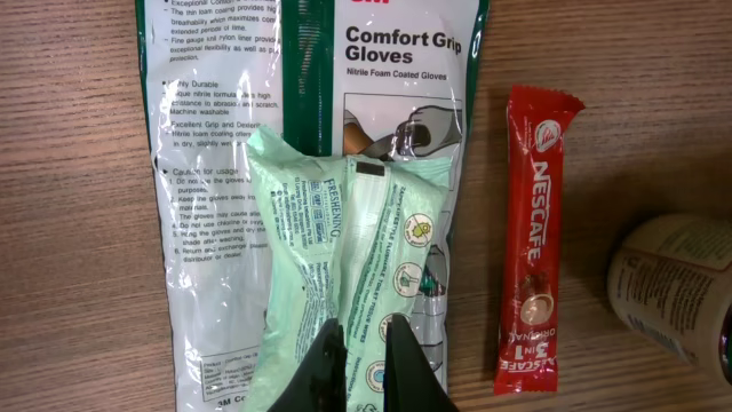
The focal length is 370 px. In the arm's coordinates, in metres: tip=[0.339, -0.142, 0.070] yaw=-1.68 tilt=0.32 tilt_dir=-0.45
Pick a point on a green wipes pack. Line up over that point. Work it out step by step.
Green wipes pack: at (342, 252)
Spot straight below the gripper: (352, 282)
Gap right in the image ≈ -0.003 m
Gap up in the image ≈ 0.012 m
Image right, in the arm's axes = (cos(yaw), sin(yaw)) = (cos(-1.68), sin(-1.68)) = (-0.109, -0.994)
Image up, in the arm's axes = (-sin(yaw), cos(yaw)) = (0.994, -0.109)
Move = gap right * image right + gap up * image up = -0.003 * (-0.109, -0.994) + 0.012 * (0.994, -0.109) = (0.012, 0.002) m
Goal = tip + move = (0.339, -0.142) + (0.012, 0.002) = (0.351, -0.140) m
Distance to move = sqrt(0.012^2 + 0.002^2) = 0.012 m
Lined up to begin with (within 0.02 m)? 0.012 < 0.02, so yes
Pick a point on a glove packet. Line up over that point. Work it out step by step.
Glove packet: at (217, 136)
Spot straight below the gripper: (352, 282)
Gap right in the image ≈ -0.052 m
Gap up in the image ≈ 0.052 m
Image right, in the arm's axes = (cos(yaw), sin(yaw)) = (cos(-1.68), sin(-1.68)) = (-0.109, -0.994)
Image up, in the arm's axes = (-sin(yaw), cos(yaw)) = (0.994, -0.109)
Move = gap right * image right + gap up * image up = -0.052 * (-0.109, -0.994) + 0.052 * (0.994, -0.109) = (0.057, 0.046) m
Goal = tip + move = (0.339, -0.142) + (0.057, 0.046) = (0.396, -0.096) m
Distance to move = sqrt(0.057^2 + 0.046^2) = 0.073 m
Lined up to begin with (within 0.02 m)? 0.073 >= 0.02, so no
